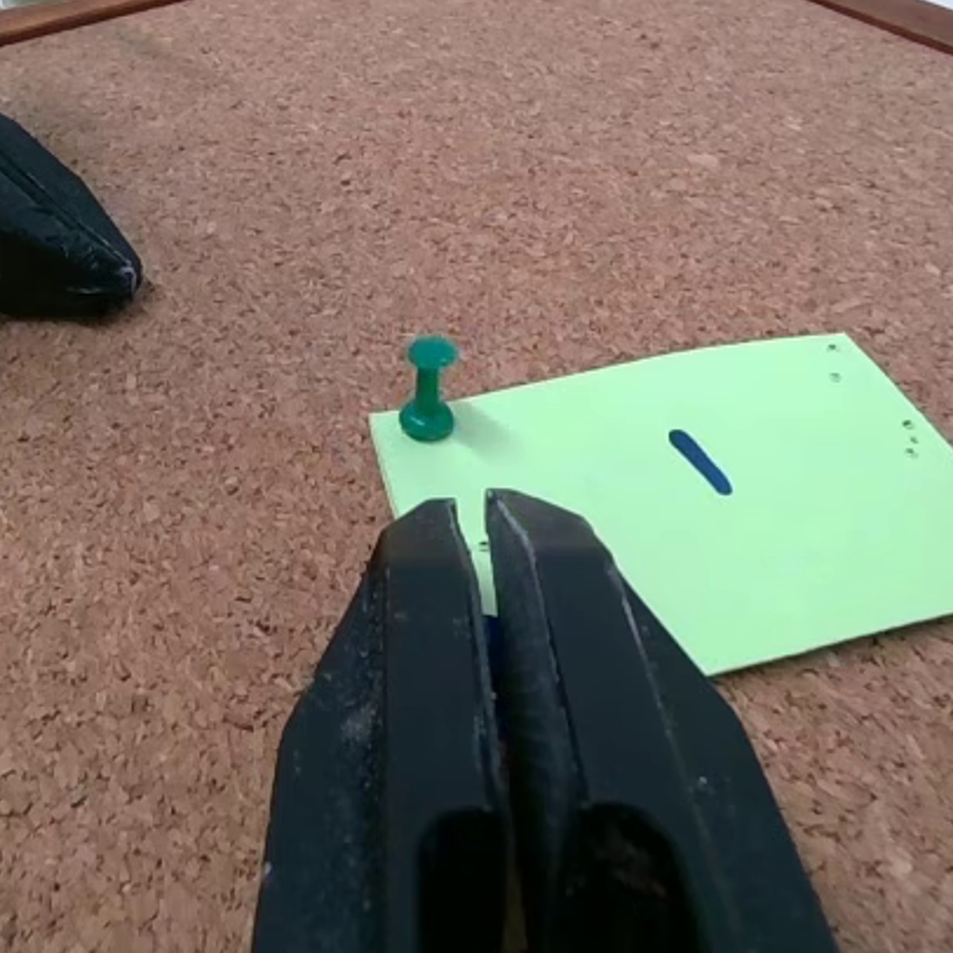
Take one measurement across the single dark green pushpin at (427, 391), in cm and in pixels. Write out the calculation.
Actual span ≈ 1.5 cm
Edges: (424, 442), (431, 334)
Apparent span = √((431 − 424)² + (442 − 334)²) = 108 px
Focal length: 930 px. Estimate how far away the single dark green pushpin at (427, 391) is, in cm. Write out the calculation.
Depth = focal length × actual span / apparent span = 930 × 1.5 / 108 = 12.9 cm
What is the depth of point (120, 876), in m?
0.09
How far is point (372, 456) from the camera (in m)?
0.13
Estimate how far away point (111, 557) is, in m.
0.12
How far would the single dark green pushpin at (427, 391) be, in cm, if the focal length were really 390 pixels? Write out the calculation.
Depth = focal length × actual span / apparent span = 390 × 1.5 / 108 = 5.4 cm
